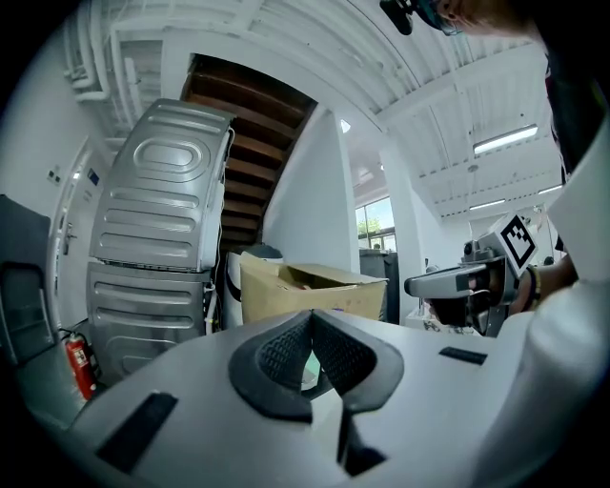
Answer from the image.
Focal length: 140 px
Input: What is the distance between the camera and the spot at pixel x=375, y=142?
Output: 1.51 m
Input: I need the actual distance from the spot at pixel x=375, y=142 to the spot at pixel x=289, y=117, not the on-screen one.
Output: 1.09 m
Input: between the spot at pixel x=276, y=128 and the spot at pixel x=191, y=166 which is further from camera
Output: the spot at pixel x=276, y=128
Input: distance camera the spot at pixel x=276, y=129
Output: 1.27 m
